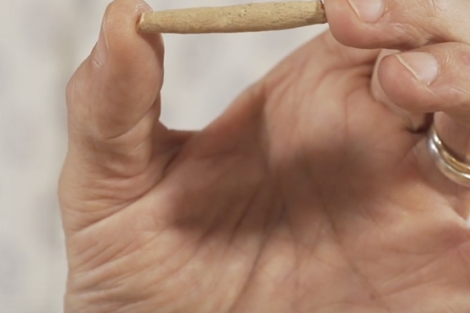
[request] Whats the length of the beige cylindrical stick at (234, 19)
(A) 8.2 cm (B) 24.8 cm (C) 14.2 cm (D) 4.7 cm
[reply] D
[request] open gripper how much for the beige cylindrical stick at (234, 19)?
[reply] 0.7 cm
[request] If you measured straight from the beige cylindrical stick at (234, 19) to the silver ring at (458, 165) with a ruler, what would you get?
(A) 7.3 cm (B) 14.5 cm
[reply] A
